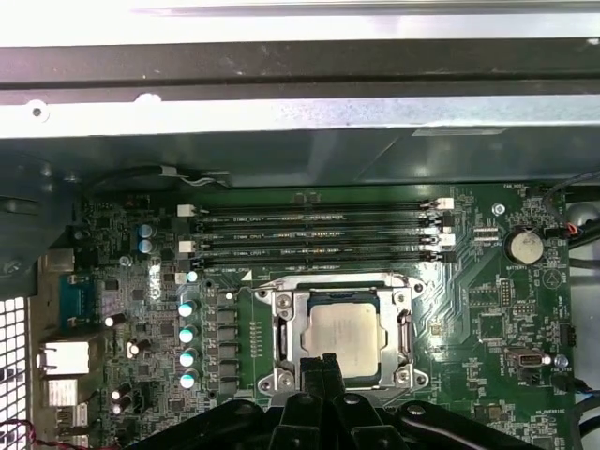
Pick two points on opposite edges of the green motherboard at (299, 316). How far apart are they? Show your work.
True size ≈ 29.0 cm
Opposite edges: (94, 316), (569, 316)
Apparent size = 569 - 94 = 475 px
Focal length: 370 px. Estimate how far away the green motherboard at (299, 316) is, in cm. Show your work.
Distance = focal length × true size / apparent size = 370 × 29.0 / 475 = 22.6 cm
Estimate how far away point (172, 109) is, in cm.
7.7
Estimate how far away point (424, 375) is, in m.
0.22
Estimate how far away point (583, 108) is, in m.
0.08
